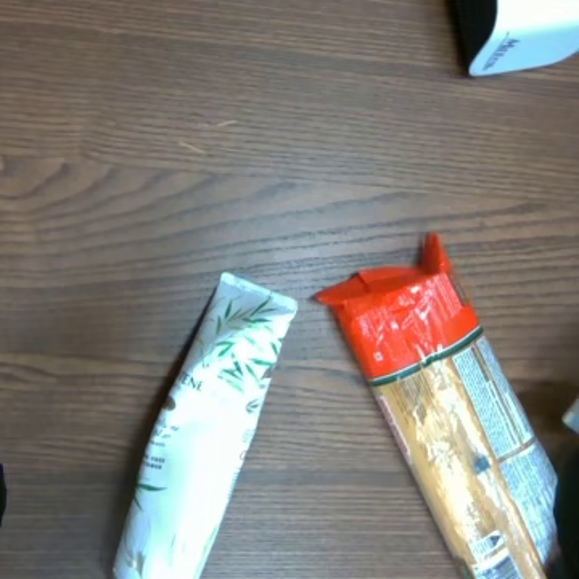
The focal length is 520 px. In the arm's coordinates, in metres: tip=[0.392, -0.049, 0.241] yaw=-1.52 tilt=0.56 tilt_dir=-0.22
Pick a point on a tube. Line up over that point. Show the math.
Tube: pixel (206, 427)
Spot straight below the gripper: (211, 379)
Gap right in the image ~ -0.002 m
Gap up in the image ~ -0.027 m
Image right, in the arm's axes = (cos(yaw), sin(yaw)) = (cos(-1.52), sin(-1.52)) = (0.051, -0.999)
Image up, in the arm's axes = (-sin(yaw), cos(yaw)) = (0.999, 0.051)
Move = gap right * image right + gap up * image up = -0.002 * (0.051, -0.999) + (-0.027) * (0.999, 0.051) = (-0.027, 0.001) m
Target = tip + move = (0.392, -0.049) + (-0.027, 0.001) = (0.365, -0.048) m
Length of the move = sqrt((-0.027)**2 + 0.001**2) = 0.027 m
Lined up before moving (within 0.02 m)? 0.027 >= 0.02, so no
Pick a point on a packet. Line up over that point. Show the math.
Packet: pixel (454, 427)
Spot straight below the gripper: (211, 379)
Gap right in the image ~ 0.156 m
Gap up in the image ~ -0.033 m
Image right, in the arm's axes = (cos(yaw), sin(yaw)) = (cos(-1.52), sin(-1.52)) = (0.051, -0.999)
Image up, in the arm's axes = (-sin(yaw), cos(yaw)) = (0.999, 0.051)
Move = gap right * image right + gap up * image up = 0.156 * (0.051, -0.999) + (-0.033) * (0.999, 0.051) = (-0.025, -0.158) m
Target = tip + move = (0.392, -0.049) + (-0.025, -0.158) = (0.367, -0.207) m
Length of the move = sqrt((-0.025)**2 + (-0.158)**2) = 0.160 m
Lined up before moving (within 0.02 m)? 0.160 >= 0.02, so no
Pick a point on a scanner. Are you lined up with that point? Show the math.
Scanner: pixel (533, 29)
Spot straight below the gripper: (211, 379)
Gap right in the image ~ 0.197 m
Gap up in the image ~ 0.221 m
Image right, in the arm's axes = (cos(yaw), sin(yaw)) = (cos(-1.52), sin(-1.52)) = (0.051, -0.999)
Image up, in the arm's axes = (-sin(yaw), cos(yaw)) = (0.999, 0.051)
Move = gap right * image right + gap up * image up = 0.197 * (0.051, -0.999) + 0.221 * (0.999, 0.051) = (0.231, -0.186) m
Target = tip + move = (0.392, -0.049) + (0.231, -0.186) = (0.623, -0.235) m
Length of the move = sqrt(0.231**2 + (-0.186)**2) = 0.297 m
Lined up (within 0.02 m)? 0.297 >= 0.02, so no
